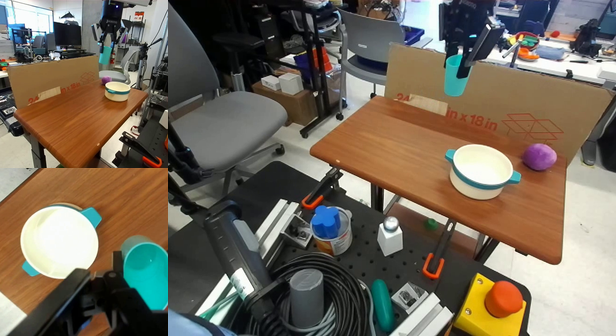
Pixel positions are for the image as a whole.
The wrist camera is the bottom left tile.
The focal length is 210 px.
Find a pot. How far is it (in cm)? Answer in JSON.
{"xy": [60, 242], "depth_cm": 40.1}
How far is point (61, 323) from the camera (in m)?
0.090
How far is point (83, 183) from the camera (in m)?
0.365
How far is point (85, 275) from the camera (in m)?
0.121
